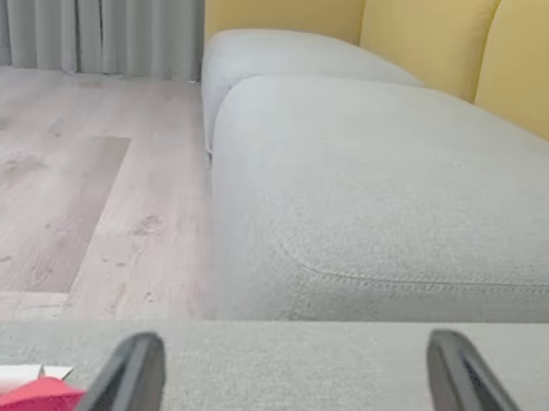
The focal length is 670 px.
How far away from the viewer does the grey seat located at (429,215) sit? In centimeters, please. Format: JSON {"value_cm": 67.2}
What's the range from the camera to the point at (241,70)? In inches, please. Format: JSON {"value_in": 68.0}
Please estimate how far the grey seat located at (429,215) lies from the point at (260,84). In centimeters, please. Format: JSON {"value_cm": 80.3}
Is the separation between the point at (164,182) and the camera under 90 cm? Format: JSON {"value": false}
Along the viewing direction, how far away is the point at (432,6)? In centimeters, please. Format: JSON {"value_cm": 193.2}
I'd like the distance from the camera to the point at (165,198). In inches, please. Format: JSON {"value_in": 69.5}
